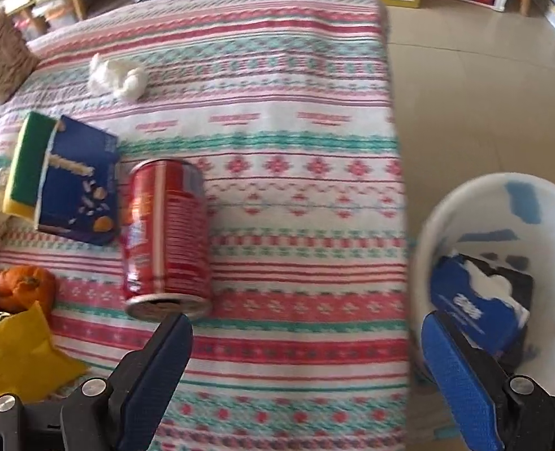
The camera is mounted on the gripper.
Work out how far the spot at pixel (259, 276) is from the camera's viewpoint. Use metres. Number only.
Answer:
0.203
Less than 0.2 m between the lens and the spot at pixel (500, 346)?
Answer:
No.
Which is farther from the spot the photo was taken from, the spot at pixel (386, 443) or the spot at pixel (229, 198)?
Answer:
spot at pixel (229, 198)
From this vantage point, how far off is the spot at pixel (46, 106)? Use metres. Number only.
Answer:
0.311
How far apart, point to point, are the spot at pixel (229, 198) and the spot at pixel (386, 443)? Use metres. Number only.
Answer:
0.179
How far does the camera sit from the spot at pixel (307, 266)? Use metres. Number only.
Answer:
0.206
